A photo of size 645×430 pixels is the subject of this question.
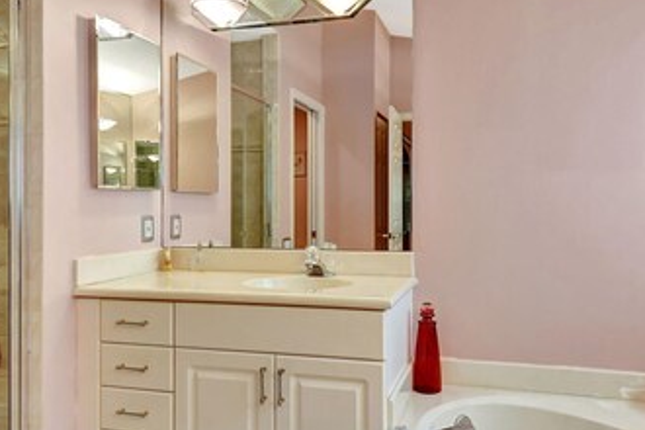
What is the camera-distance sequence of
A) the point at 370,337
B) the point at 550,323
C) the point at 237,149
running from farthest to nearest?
the point at 237,149 → the point at 550,323 → the point at 370,337

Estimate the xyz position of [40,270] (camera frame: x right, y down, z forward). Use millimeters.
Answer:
(-884, 173, 1739)

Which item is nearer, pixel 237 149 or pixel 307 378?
pixel 307 378

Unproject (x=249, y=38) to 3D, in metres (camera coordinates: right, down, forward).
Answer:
(-0.30, -0.75, 2.27)

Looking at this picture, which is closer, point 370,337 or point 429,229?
point 370,337

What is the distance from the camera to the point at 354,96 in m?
2.15

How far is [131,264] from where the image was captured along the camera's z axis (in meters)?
2.13

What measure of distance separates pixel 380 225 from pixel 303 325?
603 mm

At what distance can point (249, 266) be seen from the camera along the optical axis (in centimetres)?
226

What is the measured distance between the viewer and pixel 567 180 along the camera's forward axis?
1.91 meters

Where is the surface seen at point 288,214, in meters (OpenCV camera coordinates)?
(-0.14, -0.01, 2.23)

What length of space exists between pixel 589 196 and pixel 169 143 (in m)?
1.70

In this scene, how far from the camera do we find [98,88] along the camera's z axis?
6.40 feet

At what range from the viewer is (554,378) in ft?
6.37

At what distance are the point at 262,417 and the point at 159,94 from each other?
1371 millimetres

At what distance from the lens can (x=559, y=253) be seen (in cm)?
193

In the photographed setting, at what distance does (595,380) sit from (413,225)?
0.86 metres

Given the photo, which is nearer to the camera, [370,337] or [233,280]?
[370,337]

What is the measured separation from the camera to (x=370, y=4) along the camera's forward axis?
6.88ft

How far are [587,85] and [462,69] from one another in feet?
1.48

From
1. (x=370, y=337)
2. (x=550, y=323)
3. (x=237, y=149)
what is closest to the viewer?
(x=370, y=337)

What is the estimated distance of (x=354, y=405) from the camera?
5.27 ft

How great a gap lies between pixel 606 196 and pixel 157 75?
183 cm
